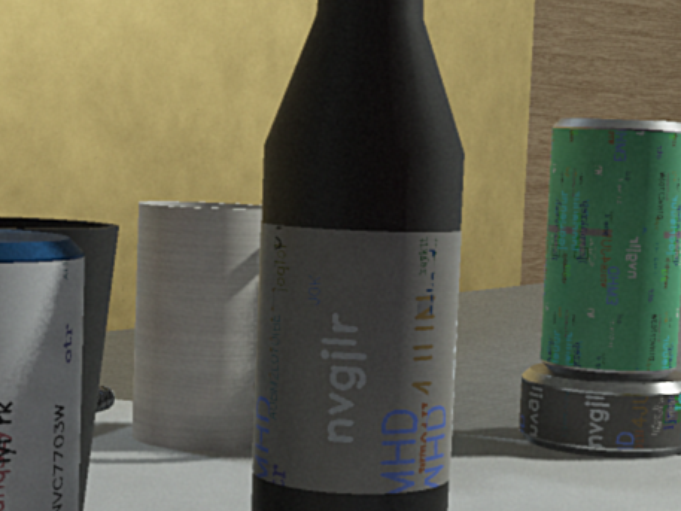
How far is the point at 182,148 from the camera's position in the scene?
131.6 centimetres

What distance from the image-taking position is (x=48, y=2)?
117.5cm

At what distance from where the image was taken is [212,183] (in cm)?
135.3

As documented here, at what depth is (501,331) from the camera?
4.032ft

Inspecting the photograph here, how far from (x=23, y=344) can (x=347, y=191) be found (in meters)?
0.099

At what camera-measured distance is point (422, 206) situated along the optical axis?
44.3 cm

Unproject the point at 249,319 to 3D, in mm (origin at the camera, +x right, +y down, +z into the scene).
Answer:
(-41, 29, 703)

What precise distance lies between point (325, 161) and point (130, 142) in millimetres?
841

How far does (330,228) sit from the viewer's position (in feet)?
1.442

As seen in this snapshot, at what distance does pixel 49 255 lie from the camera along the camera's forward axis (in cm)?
41.1

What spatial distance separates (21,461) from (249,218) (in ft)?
0.995

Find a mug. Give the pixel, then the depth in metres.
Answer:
(195, 325), 0.697 metres

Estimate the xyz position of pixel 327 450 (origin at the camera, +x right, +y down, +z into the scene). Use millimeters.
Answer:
(-4, 56, 443)

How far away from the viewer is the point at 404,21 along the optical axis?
45.1 centimetres

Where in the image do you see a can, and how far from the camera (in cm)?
(614, 248), 72.1 cm
